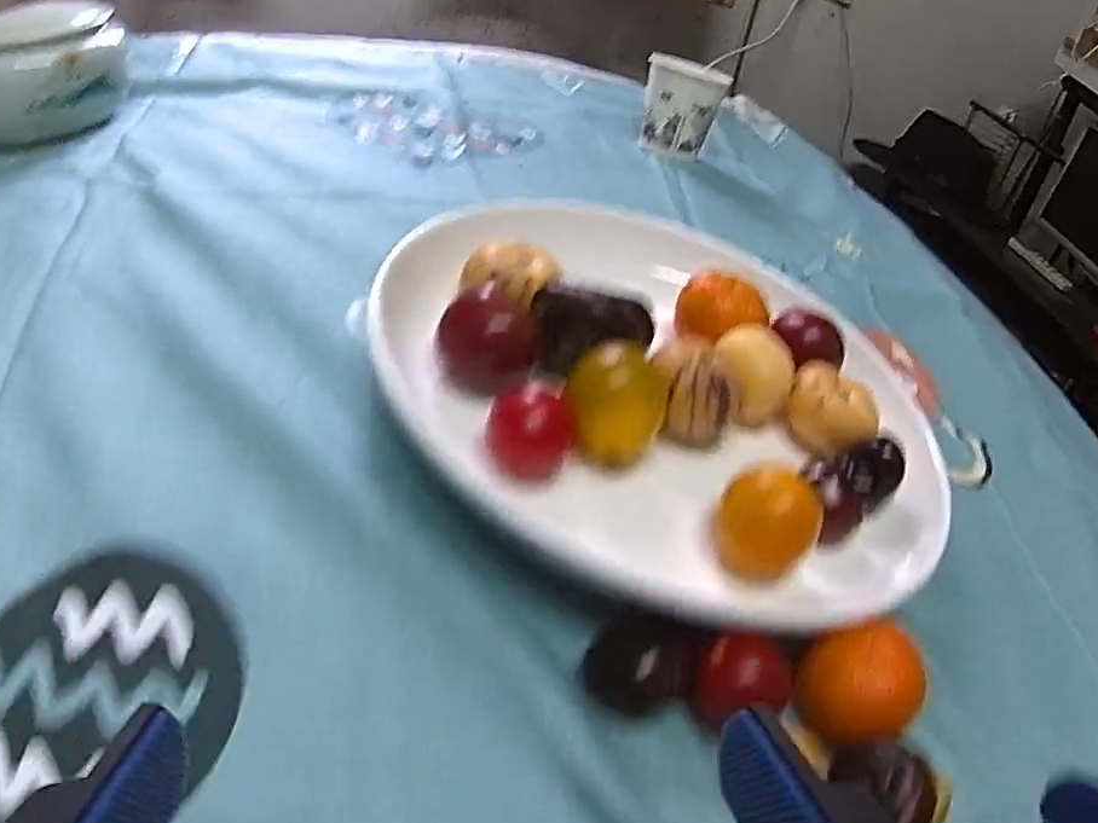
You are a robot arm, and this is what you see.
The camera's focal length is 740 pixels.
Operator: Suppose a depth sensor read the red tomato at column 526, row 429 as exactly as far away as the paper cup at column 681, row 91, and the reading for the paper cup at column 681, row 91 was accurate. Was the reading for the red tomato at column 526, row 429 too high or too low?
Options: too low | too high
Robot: too high
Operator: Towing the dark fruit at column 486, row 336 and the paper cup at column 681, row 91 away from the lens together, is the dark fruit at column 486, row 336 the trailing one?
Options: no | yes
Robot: yes
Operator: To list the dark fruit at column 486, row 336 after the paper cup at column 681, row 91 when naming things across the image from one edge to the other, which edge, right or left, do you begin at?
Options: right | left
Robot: right
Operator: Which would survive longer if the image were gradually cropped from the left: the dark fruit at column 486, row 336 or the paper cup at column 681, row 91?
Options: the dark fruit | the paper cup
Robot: the paper cup
